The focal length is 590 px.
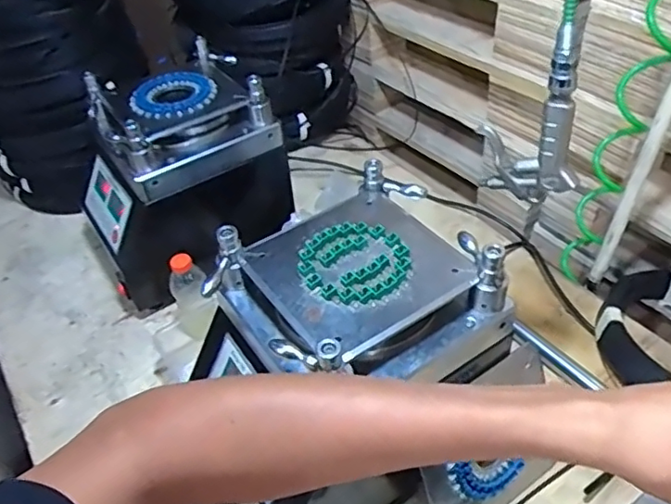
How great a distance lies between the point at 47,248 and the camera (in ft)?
3.40

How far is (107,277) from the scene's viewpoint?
0.99 metres

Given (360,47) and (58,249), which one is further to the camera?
(360,47)

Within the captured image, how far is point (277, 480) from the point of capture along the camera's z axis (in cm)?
32.2

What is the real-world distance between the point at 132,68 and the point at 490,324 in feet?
2.82

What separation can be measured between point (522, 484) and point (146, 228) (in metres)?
0.58

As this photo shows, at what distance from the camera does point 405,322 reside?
0.49 m

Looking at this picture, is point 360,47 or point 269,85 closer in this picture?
point 269,85

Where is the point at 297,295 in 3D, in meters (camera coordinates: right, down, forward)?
(-0.034, 0.039, 0.524)

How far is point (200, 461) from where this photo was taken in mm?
311

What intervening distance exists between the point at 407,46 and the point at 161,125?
2.300ft

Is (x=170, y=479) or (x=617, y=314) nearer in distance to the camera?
(x=170, y=479)

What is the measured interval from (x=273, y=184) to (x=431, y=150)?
1.585 ft

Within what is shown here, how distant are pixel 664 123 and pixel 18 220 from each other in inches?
42.11

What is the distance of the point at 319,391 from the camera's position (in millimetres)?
317

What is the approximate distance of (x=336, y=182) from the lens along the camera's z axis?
918 millimetres

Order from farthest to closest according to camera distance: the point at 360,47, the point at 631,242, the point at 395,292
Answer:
the point at 360,47 → the point at 631,242 → the point at 395,292

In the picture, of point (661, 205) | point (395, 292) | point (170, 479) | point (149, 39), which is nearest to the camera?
point (170, 479)

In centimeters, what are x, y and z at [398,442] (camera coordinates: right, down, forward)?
(3.3, 10.0, 30.6)

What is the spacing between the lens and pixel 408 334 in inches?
20.71

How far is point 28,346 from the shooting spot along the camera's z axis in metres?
0.88

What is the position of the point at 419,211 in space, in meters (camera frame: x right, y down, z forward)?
(0.150, -0.072, 1.047)

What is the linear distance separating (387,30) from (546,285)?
2.044 ft
